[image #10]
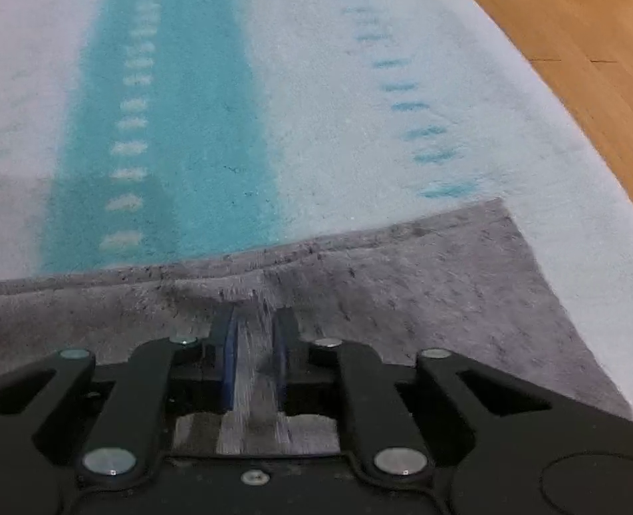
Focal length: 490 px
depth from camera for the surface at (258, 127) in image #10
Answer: Its depth is about 25.6 cm.
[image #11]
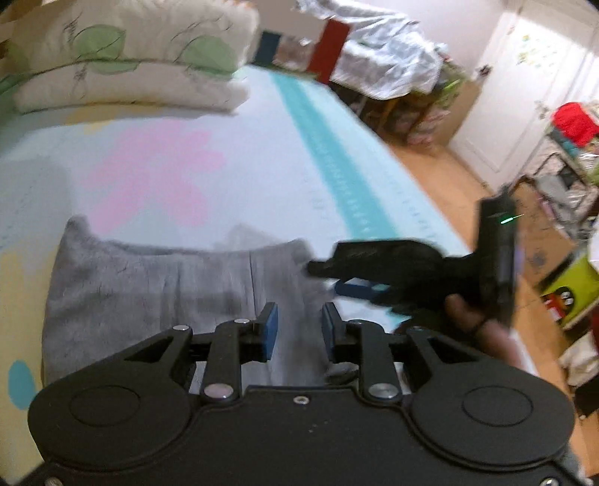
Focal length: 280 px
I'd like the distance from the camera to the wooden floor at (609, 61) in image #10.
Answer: That's 105.2 cm.
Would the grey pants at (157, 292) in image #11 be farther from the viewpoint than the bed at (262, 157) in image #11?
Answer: No.
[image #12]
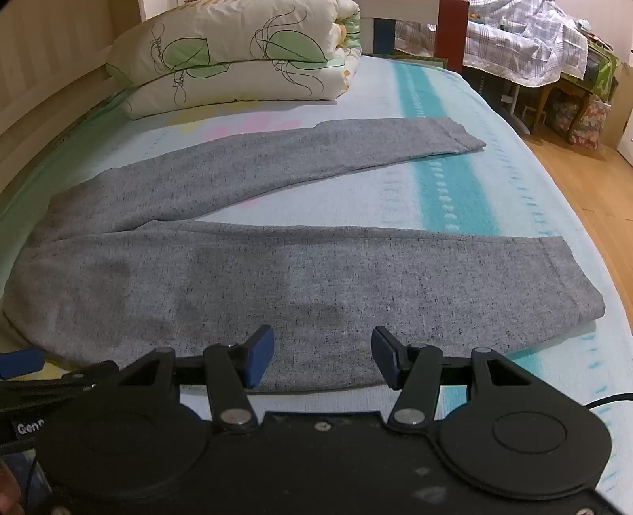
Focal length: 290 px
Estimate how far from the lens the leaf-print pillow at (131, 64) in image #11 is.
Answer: Around 42.7 cm.
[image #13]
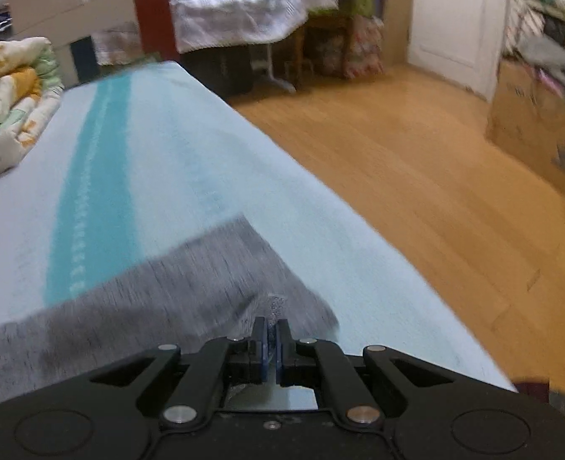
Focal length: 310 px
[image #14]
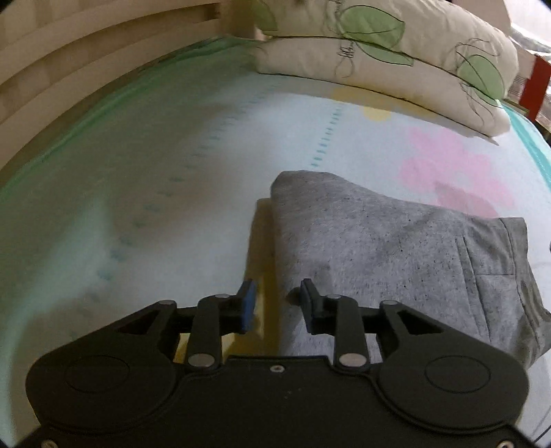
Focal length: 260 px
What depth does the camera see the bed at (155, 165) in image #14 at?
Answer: 30.5 cm or so.
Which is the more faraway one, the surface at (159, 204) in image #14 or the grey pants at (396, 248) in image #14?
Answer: The surface at (159, 204) in image #14, I'd say.
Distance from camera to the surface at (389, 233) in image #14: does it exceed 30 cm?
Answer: No.
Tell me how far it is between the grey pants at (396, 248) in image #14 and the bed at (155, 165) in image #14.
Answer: Approximately 29.6 cm.
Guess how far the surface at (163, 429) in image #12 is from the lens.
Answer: Depth: 4.8 cm.
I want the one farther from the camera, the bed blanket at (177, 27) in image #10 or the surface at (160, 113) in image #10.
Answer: That's the bed blanket at (177, 27) in image #10.
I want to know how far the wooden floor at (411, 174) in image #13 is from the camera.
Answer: About 104.9 cm from the camera.
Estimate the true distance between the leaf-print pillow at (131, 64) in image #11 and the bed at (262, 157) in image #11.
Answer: Roughly 38.3 cm in a straight line.
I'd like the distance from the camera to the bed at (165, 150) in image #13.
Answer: Around 41.0 cm.
